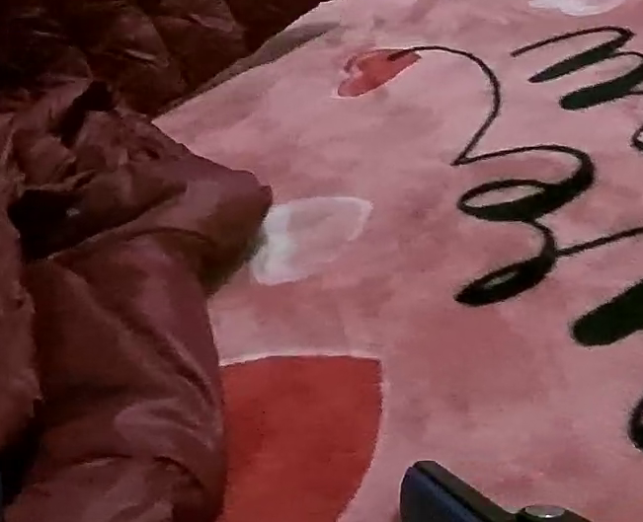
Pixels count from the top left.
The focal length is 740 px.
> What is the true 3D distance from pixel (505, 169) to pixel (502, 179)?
0.2 inches
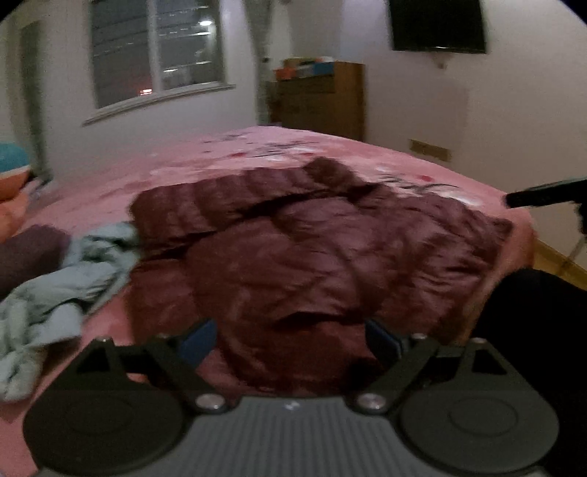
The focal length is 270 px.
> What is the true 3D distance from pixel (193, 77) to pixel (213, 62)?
10.5 inches
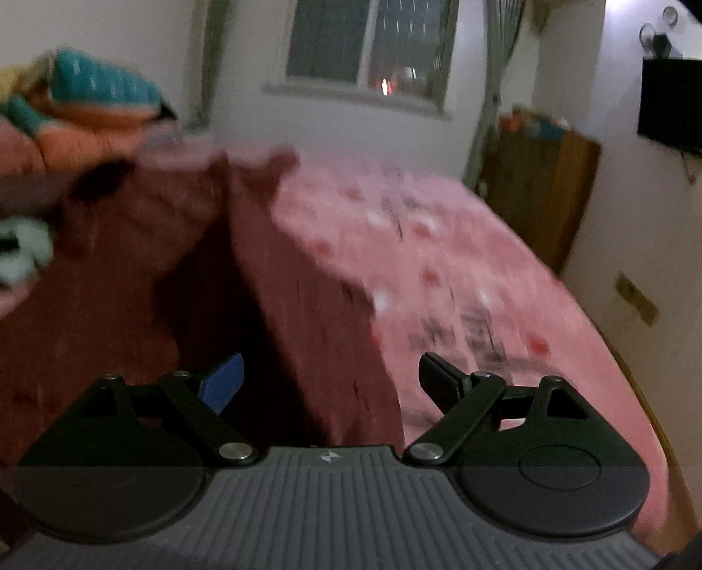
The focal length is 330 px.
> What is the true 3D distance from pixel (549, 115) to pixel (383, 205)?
78.8 inches
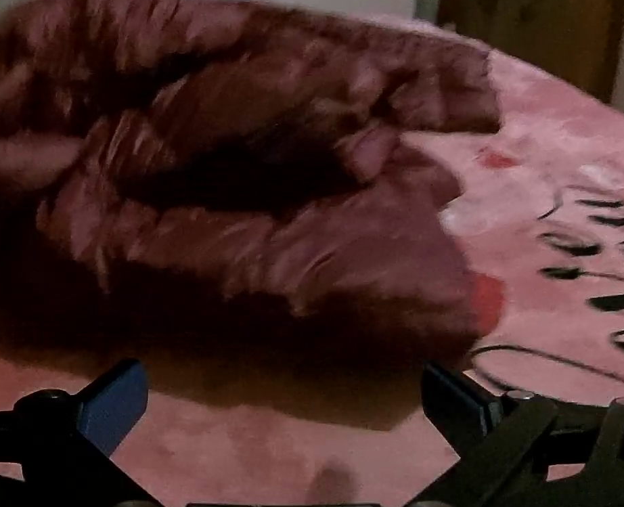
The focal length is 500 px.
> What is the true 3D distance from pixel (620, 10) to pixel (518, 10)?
17.1 inches
